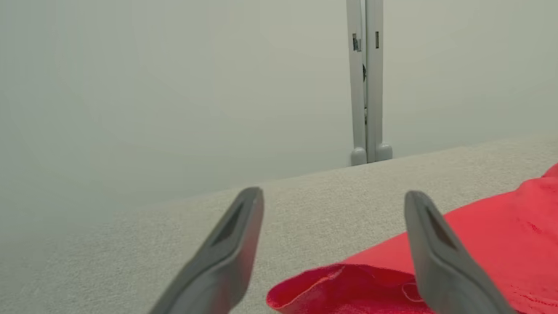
1. The point at (165, 8) further away than the point at (503, 49)? Yes or no?
No
2. How far is the point at (264, 73) from where the picture was taken? Use millimeters.
764
3. Please compute the straight-line distance between the point at (545, 219) and the point at (503, 49). Use millimeters.
707
4. Camera distance of the point at (124, 170)? Use millimeters.
796
5. I want to know how far the point at (135, 147) is from the camera. Use millimeters.
783
6. Report the point-to-point distance between the point at (165, 8) and the point at (124, 170). Use millimeters.
340
7. Is the gap between the camera and the point at (545, 219) smaller than 200 mm? Yes or no?
No
